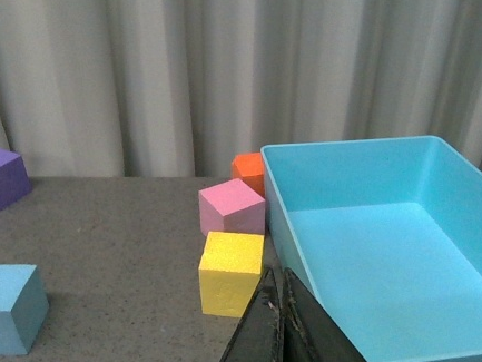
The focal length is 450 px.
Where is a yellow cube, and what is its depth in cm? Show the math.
Location: (230, 264)
Edges: (226, 315), (232, 233)
Span in pixels = √((232 - 226)² + (315 - 233)²) = 82 px
True span ≈ 8.2 cm
Distance = focal length × true span / span in pixels = 450 × 8.2 / 82 = 45.0 cm
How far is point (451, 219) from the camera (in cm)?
54.4
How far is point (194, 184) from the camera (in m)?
0.673
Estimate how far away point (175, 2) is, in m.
0.578
